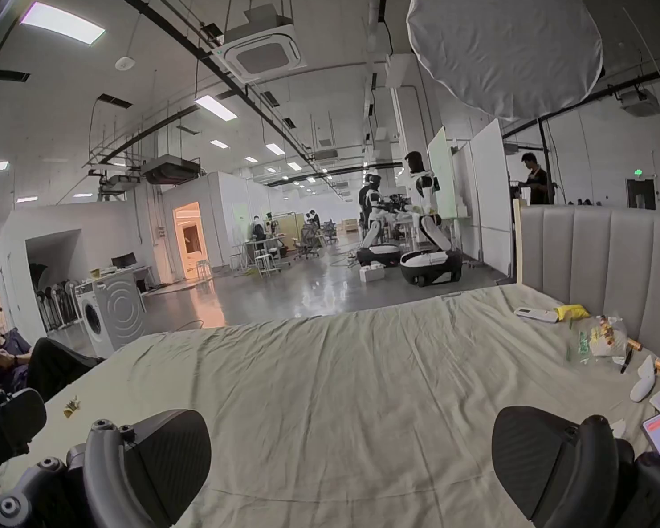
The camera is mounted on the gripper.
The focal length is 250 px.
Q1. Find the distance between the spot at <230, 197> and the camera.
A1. 715.9 cm.

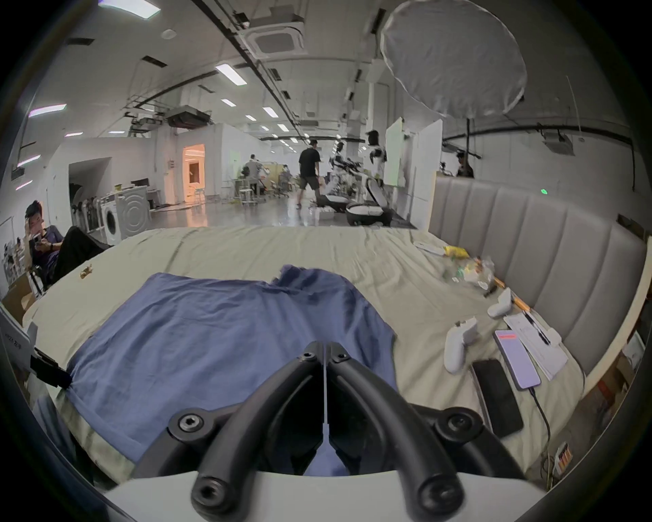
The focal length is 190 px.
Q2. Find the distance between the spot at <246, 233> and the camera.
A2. 89.4 cm.

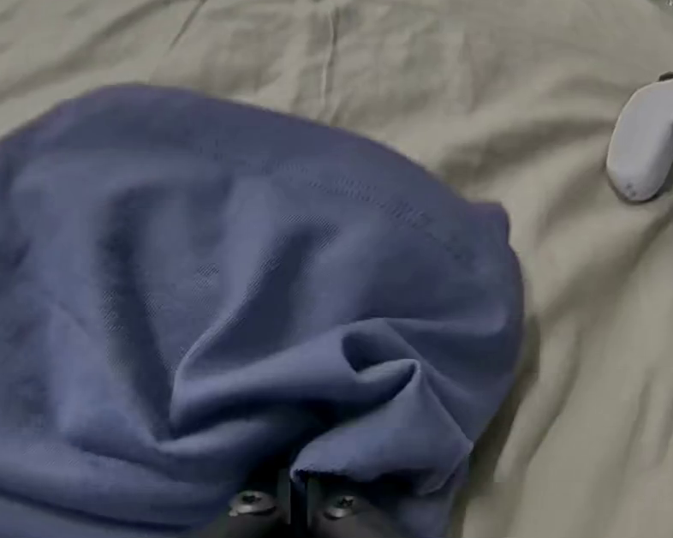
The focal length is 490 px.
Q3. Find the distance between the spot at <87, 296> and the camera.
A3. 12.4 cm.

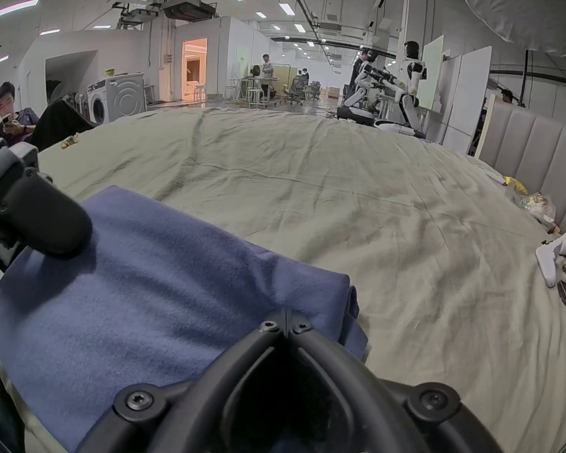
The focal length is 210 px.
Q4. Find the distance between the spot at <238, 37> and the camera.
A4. 508.1 cm.

